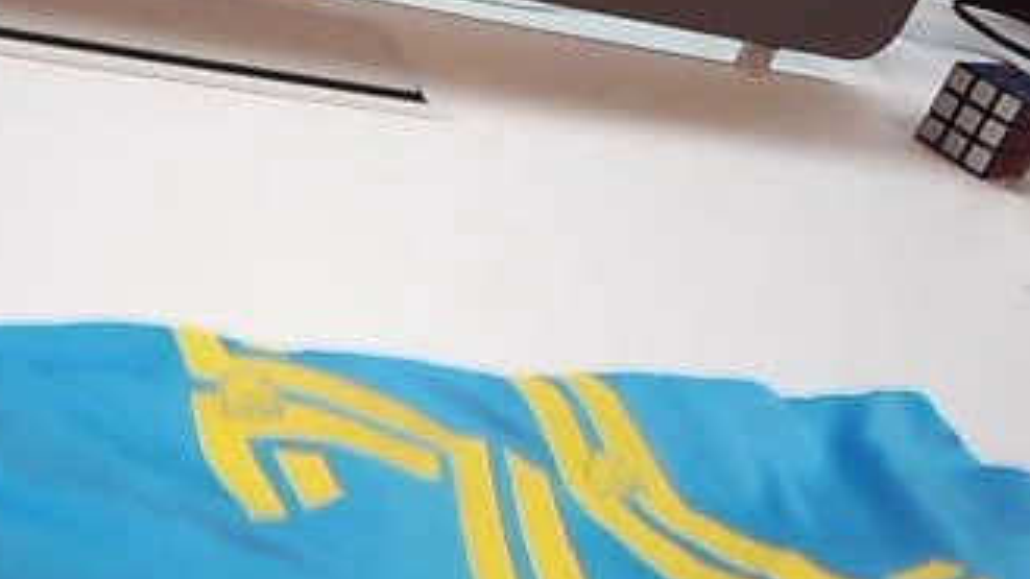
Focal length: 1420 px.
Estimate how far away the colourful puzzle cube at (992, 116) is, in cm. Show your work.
True size ≈ 7.4 cm
Opposite edges: (963, 167), (1020, 70)
Size in the image = √((1020 - 963)² + (167 - 70)²) = 113 px
Distance from the camera = focal length × true size / size in the image = 1420 × 7.4 / 113 = 93.0 cm
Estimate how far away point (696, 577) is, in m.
0.42
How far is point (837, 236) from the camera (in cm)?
78.4
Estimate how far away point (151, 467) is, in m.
0.39
